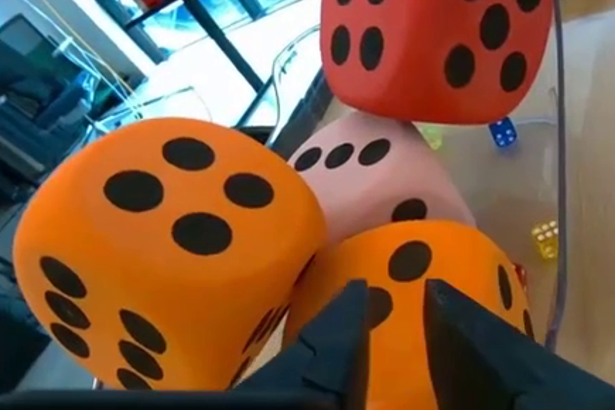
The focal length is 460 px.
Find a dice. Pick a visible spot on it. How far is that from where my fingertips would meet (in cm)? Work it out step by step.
Where the fingertips would meet: at (390, 299), depth ≈ 11.0 cm
Dice: at (168, 238), depth ≈ 13.7 cm
Forward = object depth - fingertip depth = 13.7 - 11.0 = 2.7 cm
Right of the fingertips ≈ -6.4 cm
Down from the fingertips ≈ -1.3 cm
Total distance = √(forward² + right² + down²) = √(2.7² + (-6.4)² + (-1.3)²) = 7.1 cm
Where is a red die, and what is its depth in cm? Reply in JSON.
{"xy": [436, 26], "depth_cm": 17.4}
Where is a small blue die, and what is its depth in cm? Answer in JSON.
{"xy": [505, 135], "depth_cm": 29.2}
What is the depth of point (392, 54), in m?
0.18
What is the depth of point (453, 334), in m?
0.08
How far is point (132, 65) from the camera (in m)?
4.07
